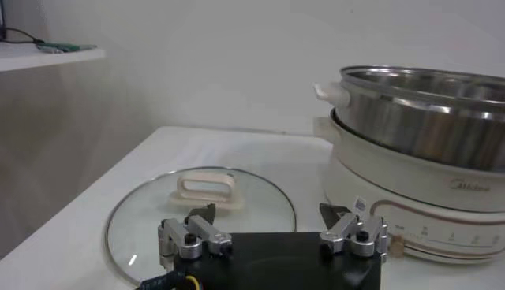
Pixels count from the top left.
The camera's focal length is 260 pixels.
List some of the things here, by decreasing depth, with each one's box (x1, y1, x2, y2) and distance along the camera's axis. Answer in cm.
- glass pot lid: [104, 167, 297, 284], 44.5 cm
- white electric cooker: [316, 118, 505, 263], 30.7 cm
- stainless steel steamer pot: [314, 66, 505, 173], 26.0 cm

